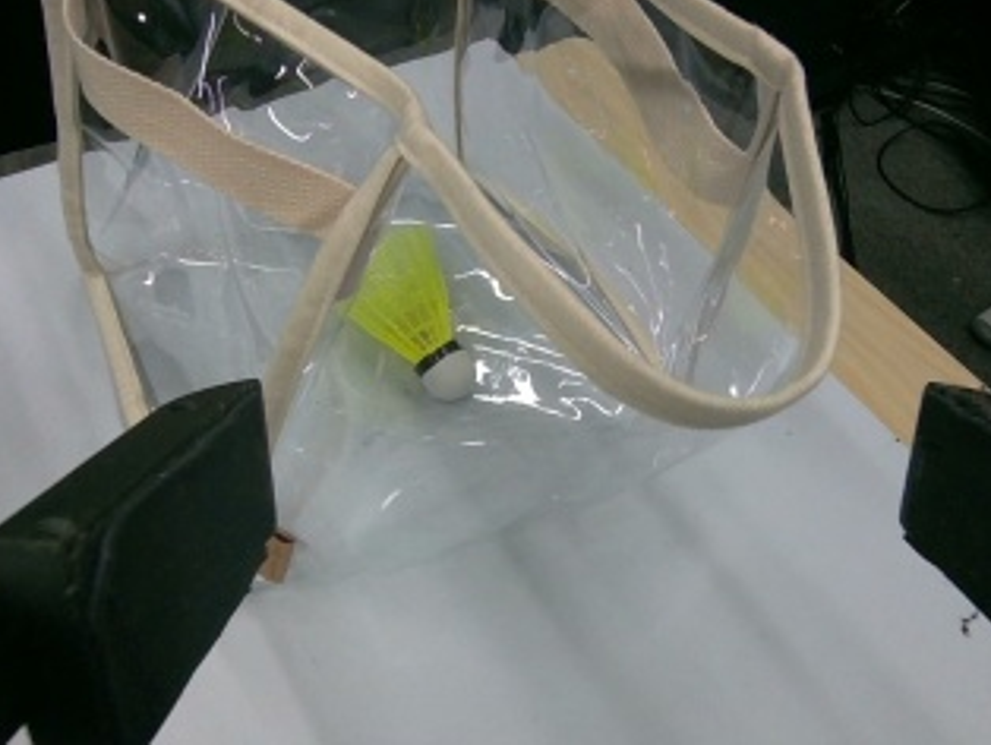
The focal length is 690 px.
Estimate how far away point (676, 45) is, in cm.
23.1
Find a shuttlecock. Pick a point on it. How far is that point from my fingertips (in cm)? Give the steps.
Where the fingertips would meet: pixel (583, 405), depth ≈ 11.2 cm
Shuttlecock: pixel (402, 301), depth ≈ 34.7 cm
Ahead = object depth − fingertip depth = 34.7 − 11.2 = 23.5 cm
Right of the fingertips ≈ -7.3 cm
Down from the fingertips ≈ -3.9 cm
Distance = √(ahead² + right² + down²) = √(23.5² + (-7.3)² + (-3.9)²) = 24.9 cm
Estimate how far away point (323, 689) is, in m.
0.270
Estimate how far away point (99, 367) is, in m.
0.336
